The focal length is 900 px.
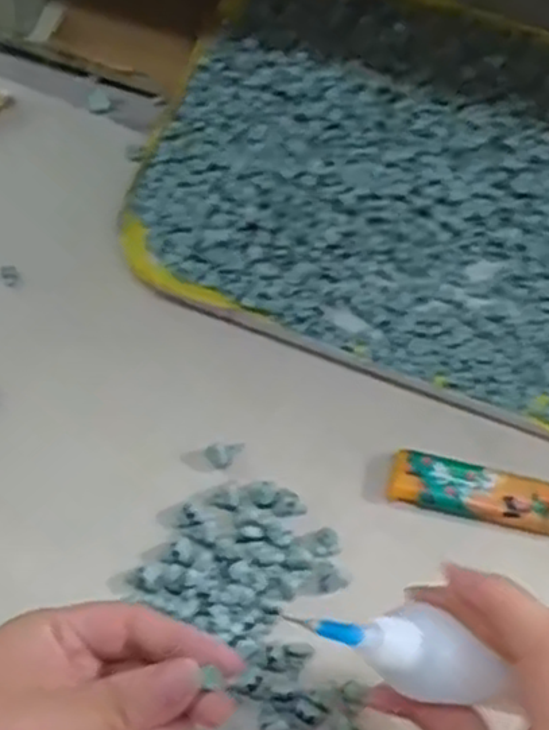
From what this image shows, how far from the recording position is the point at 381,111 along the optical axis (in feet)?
1.498

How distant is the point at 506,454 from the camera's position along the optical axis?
41.1 cm

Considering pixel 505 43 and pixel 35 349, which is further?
pixel 505 43

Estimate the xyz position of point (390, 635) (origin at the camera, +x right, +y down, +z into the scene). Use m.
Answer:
(0.034, 0.080, 0.263)

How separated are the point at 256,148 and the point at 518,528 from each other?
21.8 cm

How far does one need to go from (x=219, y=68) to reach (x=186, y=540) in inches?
9.64

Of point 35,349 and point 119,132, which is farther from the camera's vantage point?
point 119,132

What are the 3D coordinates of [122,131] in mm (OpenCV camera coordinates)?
(-80, -123, 480)

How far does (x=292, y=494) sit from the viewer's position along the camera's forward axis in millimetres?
391

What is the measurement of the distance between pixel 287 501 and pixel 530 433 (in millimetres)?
117

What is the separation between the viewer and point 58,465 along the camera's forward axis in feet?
1.300

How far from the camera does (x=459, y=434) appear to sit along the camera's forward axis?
0.412 m

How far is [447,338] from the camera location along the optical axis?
423 millimetres

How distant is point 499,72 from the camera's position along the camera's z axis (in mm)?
464

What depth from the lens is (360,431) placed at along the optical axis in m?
0.409

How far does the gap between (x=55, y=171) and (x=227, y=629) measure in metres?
0.259

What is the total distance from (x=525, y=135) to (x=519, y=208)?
0.040 metres

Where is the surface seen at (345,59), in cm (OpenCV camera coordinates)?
(3.6, -15.3, 46.1)

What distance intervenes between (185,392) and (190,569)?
0.087m

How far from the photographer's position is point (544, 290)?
430mm
